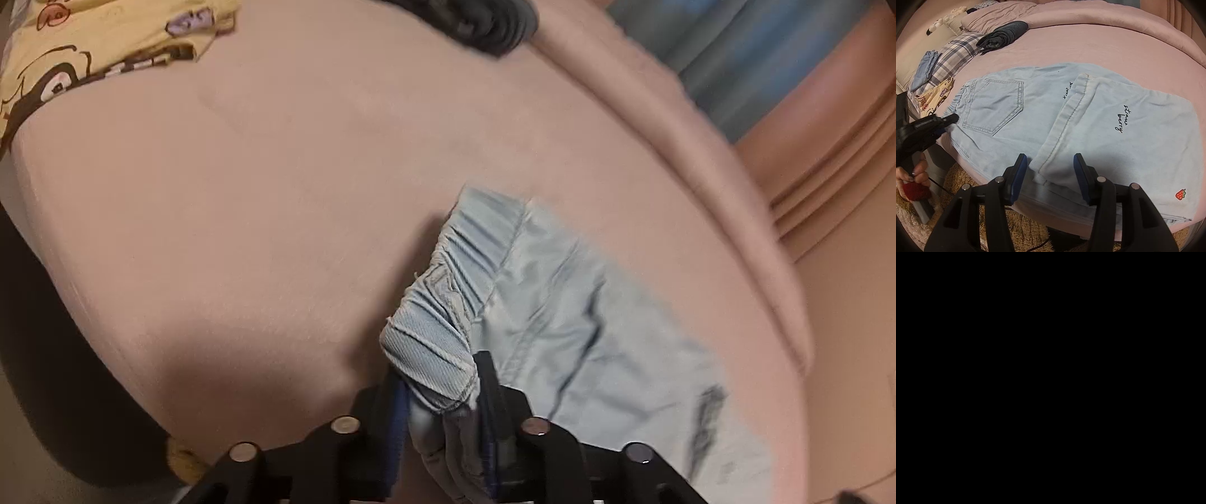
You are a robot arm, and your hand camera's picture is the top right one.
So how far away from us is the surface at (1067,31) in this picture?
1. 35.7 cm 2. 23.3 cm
1

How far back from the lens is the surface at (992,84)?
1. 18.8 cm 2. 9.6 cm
1

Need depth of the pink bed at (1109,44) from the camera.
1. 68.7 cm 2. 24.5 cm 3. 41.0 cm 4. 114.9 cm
2

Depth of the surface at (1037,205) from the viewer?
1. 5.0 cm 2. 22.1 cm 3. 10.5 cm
3

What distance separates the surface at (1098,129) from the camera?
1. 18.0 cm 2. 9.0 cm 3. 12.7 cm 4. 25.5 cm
3

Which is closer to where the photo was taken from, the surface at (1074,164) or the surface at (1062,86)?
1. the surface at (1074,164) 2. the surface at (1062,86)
1

